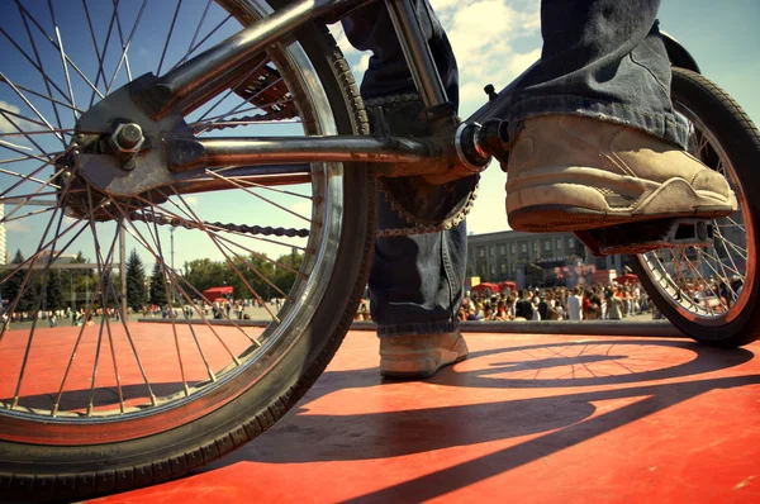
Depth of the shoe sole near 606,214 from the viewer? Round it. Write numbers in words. seventy-nine centimetres
